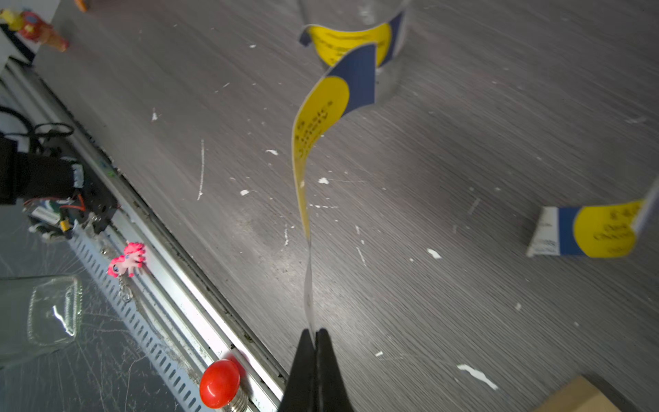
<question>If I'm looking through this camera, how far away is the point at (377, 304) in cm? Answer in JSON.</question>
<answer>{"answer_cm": 24.4}</answer>
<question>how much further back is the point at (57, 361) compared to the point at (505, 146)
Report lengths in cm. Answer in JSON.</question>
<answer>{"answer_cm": 16.9}</answer>
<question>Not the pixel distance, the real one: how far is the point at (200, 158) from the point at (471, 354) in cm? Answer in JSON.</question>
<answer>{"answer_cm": 37.5}</answer>
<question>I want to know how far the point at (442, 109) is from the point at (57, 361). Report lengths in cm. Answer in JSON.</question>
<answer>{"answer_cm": 66.9}</answer>
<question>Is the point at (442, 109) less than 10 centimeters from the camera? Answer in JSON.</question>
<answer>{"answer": false}</answer>
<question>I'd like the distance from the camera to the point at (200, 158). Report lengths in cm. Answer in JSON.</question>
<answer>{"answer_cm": 31.7}</answer>
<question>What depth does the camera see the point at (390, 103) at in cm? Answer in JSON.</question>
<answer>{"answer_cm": 24.7}</answer>
